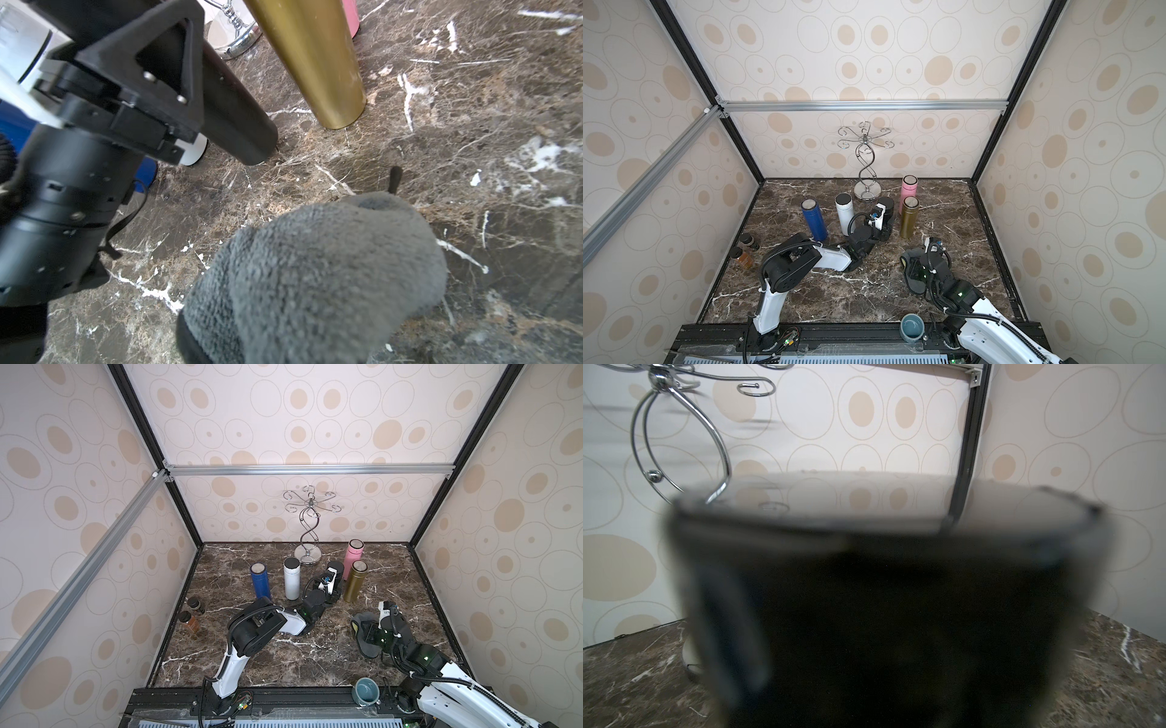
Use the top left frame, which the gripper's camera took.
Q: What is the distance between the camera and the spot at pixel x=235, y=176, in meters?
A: That's 0.311 meters.
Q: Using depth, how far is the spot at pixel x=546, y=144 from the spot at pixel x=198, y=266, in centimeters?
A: Around 37.5 centimeters, point to point.
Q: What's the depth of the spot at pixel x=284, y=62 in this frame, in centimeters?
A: It's 18.8 centimeters away.
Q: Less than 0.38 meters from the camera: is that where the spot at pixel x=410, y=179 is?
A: yes
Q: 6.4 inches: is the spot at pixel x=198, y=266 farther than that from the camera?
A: yes
